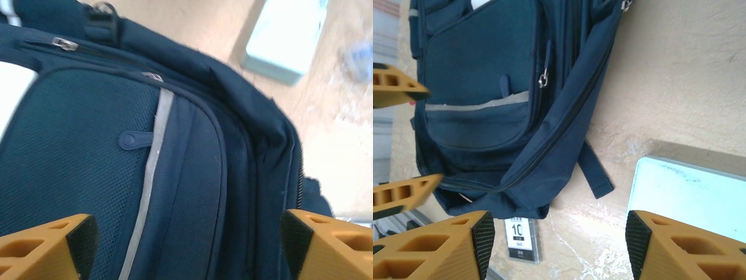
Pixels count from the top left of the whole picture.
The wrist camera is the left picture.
the bag at <192, 175> range from camera = 14.8 cm.
the point at <194, 93> camera depth = 17.1 cm.
distance the bag at <192, 175> to the point at <111, 254> = 6.8 cm.
the case at <286, 38> camera range = 23.0 cm.
further back: the point at <343, 164> or the point at <184, 181> = The point at <343, 164>.
closer to viewer the point at <111, 254> vs the point at <62, 51> = The point at <111, 254>.
